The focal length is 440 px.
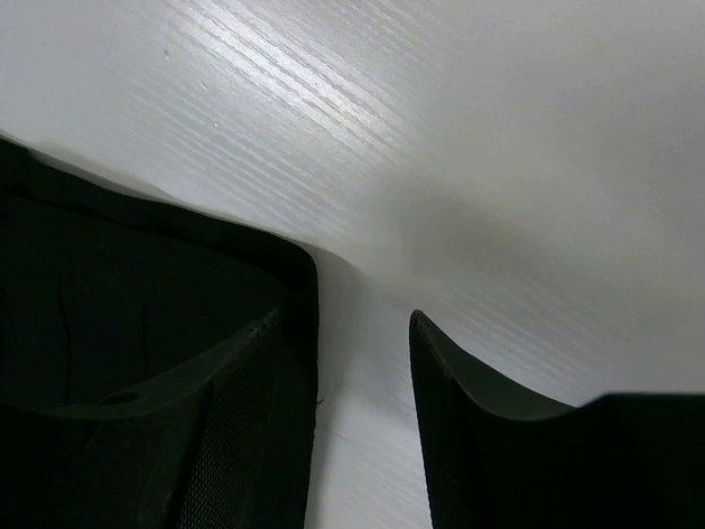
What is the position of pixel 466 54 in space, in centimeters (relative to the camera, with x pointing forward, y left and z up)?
(13.7, -3.6, 6.6)

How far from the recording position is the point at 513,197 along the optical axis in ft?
0.48

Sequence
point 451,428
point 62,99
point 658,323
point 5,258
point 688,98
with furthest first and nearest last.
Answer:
point 5,258 → point 62,99 → point 658,323 → point 688,98 → point 451,428

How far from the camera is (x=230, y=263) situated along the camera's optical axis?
0.17 m

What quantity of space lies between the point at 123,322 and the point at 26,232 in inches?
2.19

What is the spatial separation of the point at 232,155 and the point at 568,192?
0.392 ft

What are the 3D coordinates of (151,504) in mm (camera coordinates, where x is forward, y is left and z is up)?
(64, 29, -35)

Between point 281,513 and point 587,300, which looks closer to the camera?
point 587,300

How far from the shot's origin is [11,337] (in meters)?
0.21

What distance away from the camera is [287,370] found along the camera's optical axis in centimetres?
18.1

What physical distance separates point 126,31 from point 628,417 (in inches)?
7.44

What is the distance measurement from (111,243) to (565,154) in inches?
6.92

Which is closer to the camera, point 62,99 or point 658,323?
point 658,323

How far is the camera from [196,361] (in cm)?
9.9

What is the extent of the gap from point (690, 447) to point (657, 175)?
13.3 cm

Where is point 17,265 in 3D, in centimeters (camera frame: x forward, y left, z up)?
(19.6, 14.8, 0.0)

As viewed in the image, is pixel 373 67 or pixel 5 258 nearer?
pixel 373 67

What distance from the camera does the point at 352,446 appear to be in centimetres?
19.7

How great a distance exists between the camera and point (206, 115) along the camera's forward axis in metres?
0.16

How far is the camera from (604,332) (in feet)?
0.51

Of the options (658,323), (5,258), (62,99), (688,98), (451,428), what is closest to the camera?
(451,428)

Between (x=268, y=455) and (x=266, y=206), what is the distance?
0.365 feet

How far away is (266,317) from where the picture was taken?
0.441 ft
